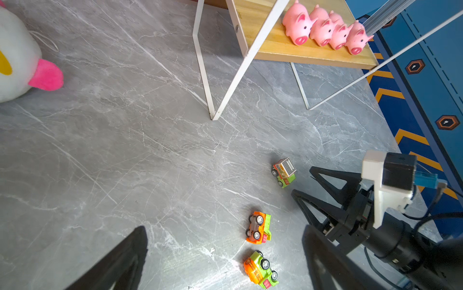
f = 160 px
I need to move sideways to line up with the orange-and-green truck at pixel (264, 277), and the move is 59 millimeters right.
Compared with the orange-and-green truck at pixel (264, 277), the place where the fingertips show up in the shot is higher.
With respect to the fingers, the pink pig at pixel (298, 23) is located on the right.
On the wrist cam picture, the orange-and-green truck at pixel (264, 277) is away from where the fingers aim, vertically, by 199 millimeters down.
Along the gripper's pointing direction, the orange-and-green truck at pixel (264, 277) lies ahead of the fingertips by 73 millimeters.
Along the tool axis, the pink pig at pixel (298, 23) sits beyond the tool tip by 182 millimeters.
